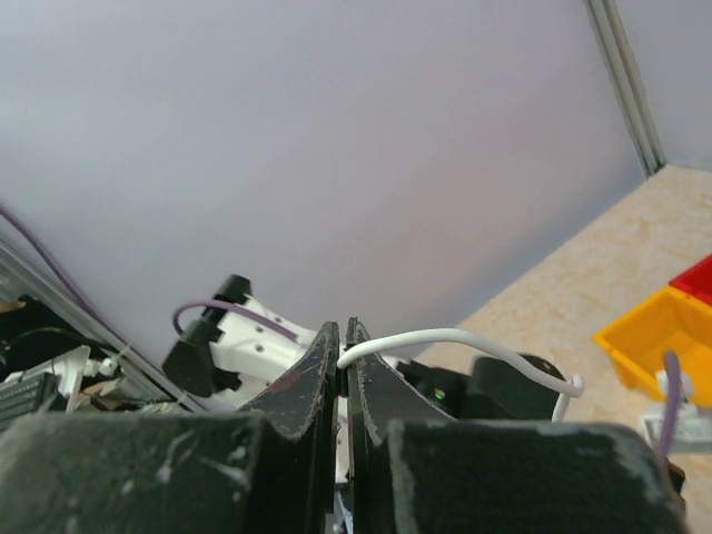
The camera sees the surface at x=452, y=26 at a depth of 27.7 inches.
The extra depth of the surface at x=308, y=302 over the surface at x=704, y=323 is 12.3 inches.
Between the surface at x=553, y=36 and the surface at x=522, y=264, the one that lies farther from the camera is the surface at x=522, y=264.
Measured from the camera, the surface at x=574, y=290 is 29.1 inches away.
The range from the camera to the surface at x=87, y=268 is 27.9 inches.
